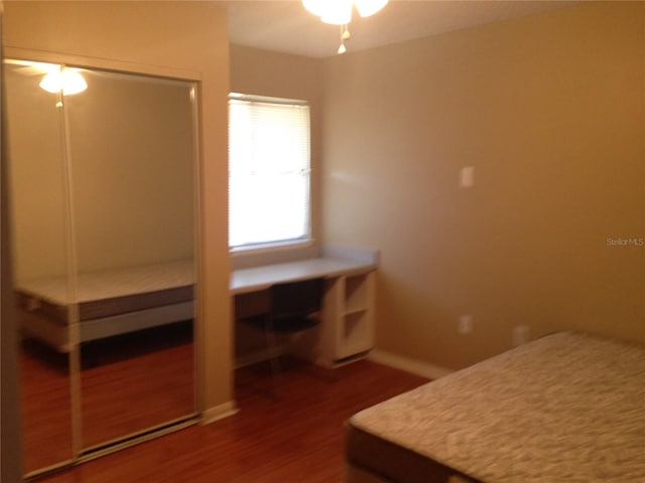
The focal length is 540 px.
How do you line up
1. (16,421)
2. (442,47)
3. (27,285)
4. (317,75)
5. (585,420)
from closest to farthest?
(16,421) < (585,420) < (27,285) < (442,47) < (317,75)

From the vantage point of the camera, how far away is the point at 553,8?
10.4 ft

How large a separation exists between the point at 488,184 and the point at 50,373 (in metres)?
2.81

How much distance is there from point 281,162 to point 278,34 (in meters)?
1.02

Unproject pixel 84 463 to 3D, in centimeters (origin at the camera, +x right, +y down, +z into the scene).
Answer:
(-123, 115, 281)

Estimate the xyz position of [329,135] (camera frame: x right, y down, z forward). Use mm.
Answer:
(55, -888, 4539)

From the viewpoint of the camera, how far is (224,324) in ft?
11.0

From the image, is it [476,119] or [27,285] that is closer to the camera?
[27,285]

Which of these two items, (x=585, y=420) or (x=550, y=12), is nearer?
(x=585, y=420)

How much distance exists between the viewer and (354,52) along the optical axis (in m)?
4.25

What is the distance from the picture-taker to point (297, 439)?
311 centimetres

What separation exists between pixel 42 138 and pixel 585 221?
297 centimetres

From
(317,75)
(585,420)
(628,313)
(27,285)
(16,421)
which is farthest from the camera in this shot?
(317,75)

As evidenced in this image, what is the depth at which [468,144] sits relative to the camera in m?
3.66

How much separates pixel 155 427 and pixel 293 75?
2.77 meters

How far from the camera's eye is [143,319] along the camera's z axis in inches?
127

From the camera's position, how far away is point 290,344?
14.7 ft

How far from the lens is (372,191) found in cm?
428

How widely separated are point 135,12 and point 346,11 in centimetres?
130

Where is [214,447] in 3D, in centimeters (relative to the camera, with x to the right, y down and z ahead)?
(-60, 114, 300)

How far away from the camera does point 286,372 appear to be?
4.11 metres

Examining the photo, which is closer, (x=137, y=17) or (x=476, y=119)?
(x=137, y=17)

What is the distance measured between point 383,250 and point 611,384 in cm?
204
